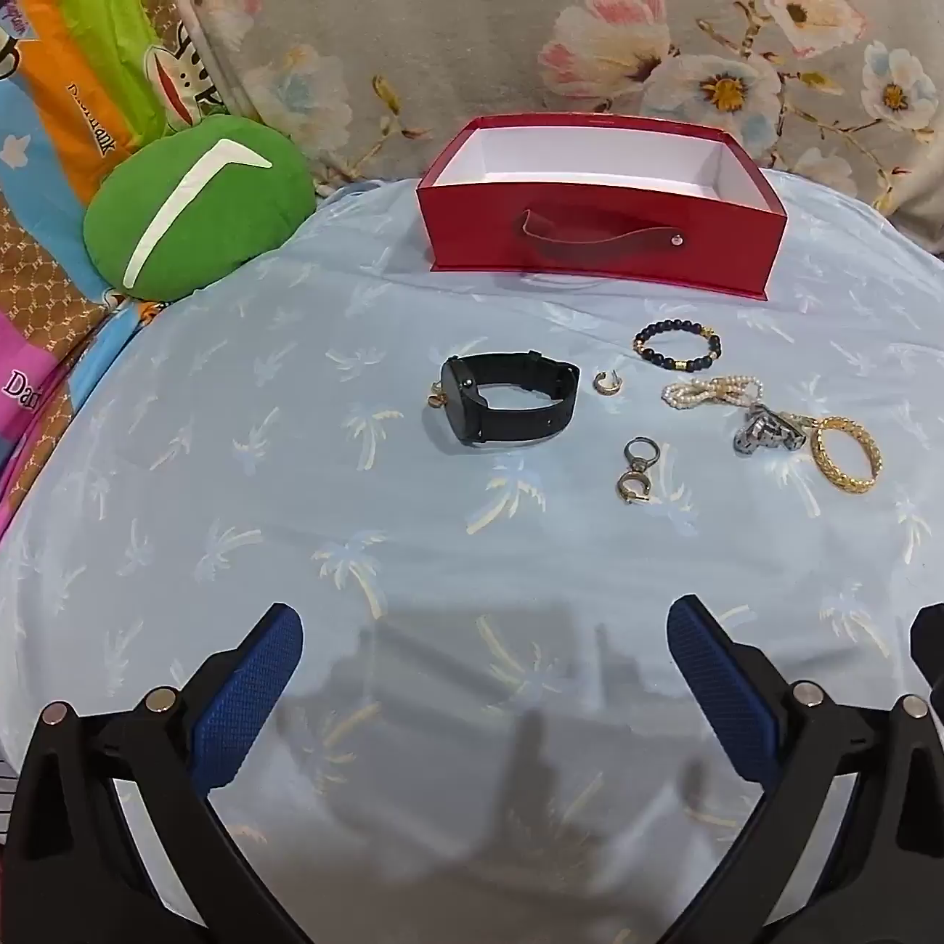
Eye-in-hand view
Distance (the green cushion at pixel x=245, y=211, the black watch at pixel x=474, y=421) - 21.3 inches
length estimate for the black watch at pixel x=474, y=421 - 3.7 inches
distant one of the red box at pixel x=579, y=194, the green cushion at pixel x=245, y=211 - the green cushion
